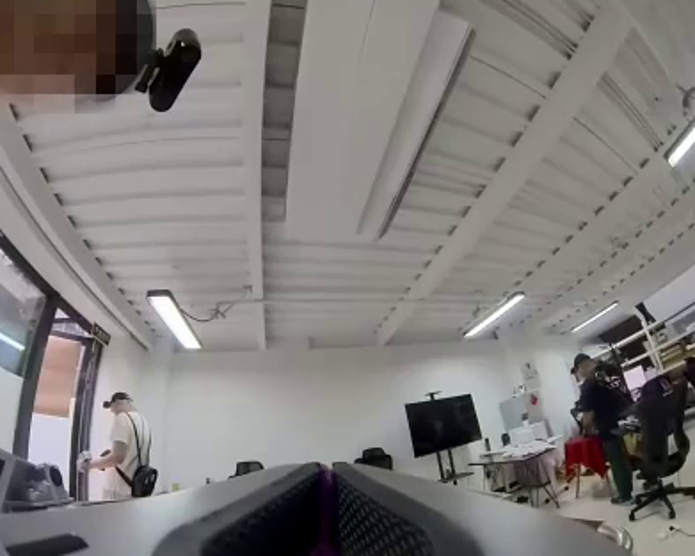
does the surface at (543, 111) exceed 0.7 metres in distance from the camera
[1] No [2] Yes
2
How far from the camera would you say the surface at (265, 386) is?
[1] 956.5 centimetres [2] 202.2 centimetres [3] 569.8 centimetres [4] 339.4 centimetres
4
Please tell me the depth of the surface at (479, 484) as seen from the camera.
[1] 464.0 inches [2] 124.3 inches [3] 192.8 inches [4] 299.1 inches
2
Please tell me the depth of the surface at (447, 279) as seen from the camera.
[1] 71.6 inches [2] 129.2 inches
2
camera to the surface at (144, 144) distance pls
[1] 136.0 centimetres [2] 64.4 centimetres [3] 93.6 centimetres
1
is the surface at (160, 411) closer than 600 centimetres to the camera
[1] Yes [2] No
1
